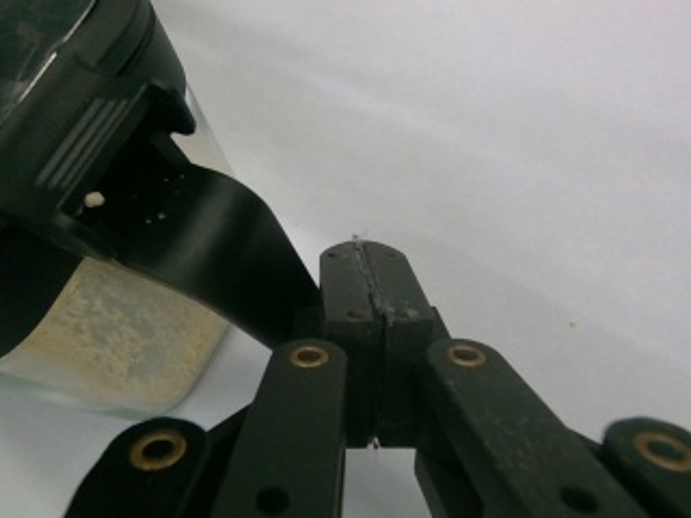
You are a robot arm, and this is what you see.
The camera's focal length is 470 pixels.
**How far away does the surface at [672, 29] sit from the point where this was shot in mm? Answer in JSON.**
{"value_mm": 166}

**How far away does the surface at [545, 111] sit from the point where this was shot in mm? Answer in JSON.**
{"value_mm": 158}

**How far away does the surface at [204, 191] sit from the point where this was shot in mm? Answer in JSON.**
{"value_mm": 66}

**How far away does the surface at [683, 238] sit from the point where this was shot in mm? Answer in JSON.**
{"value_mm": 133}

